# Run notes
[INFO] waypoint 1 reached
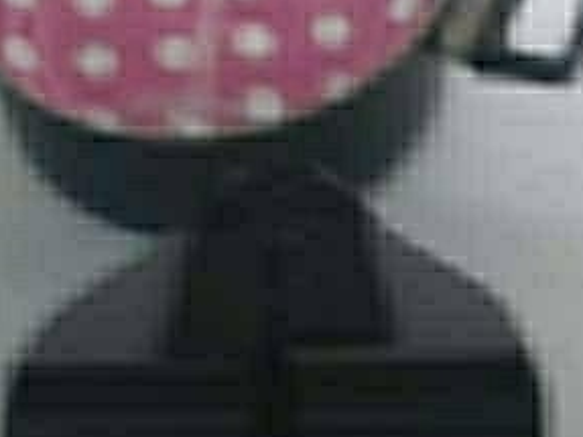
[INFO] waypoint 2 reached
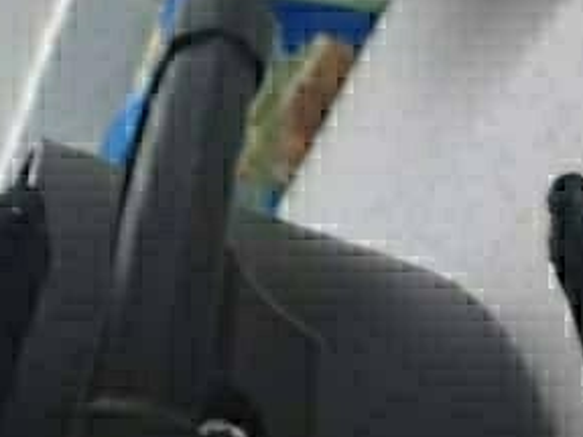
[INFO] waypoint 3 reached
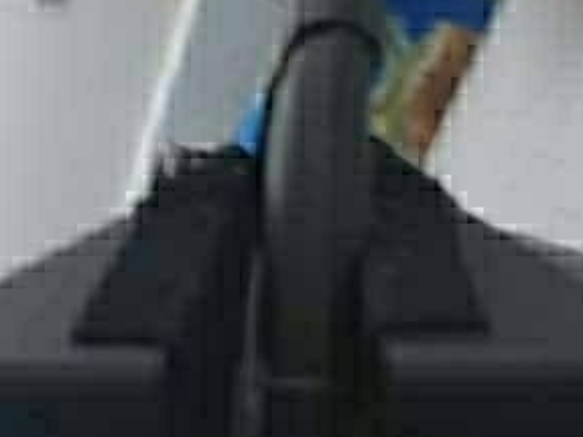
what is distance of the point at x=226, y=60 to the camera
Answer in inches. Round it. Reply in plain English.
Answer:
I'd say 21 inches.
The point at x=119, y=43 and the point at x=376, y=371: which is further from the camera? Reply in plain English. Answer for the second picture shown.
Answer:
The point at x=119, y=43 is further.
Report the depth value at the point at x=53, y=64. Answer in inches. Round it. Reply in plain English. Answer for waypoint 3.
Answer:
About 22 inches from the camera.
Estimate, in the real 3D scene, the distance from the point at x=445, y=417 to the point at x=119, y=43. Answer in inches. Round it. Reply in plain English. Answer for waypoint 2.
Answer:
14 inches
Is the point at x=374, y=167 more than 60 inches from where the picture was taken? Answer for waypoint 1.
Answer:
no
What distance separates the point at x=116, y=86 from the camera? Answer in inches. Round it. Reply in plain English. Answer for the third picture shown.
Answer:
I'd say 22 inches.
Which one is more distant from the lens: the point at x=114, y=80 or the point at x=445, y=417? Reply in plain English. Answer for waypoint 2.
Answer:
The point at x=114, y=80 is the more distant one.
